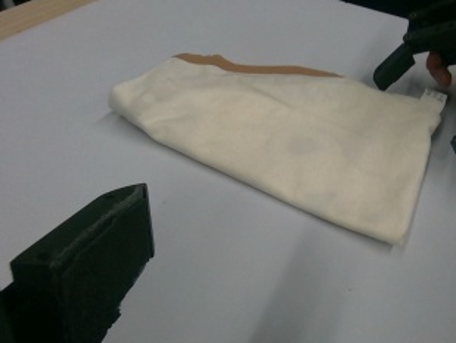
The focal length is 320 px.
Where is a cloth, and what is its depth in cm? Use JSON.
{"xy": [322, 139], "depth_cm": 25.1}
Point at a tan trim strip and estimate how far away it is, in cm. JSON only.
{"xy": [9, 22], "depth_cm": 36.1}
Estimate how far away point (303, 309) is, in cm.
17.3
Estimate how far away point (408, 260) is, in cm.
19.9
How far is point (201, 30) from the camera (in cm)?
35.1
